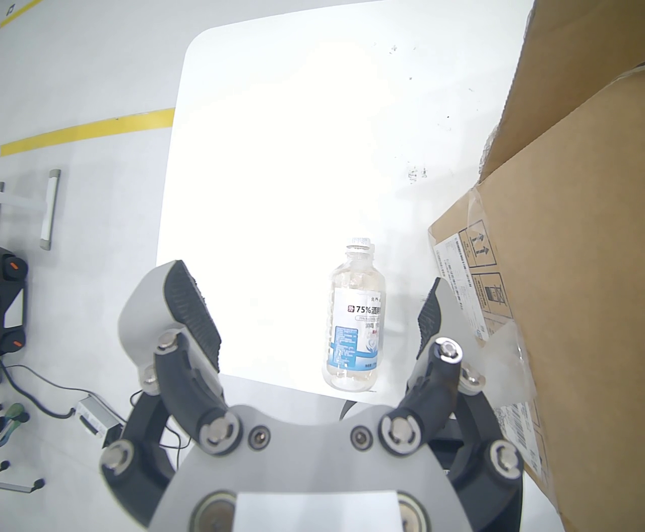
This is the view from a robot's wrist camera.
Point [214, 243] appears at a camera distance of 38 cm.
Point [358, 199] appears at a camera distance of 34 cm.
Point [331, 164] appears at a camera distance of 35 cm.
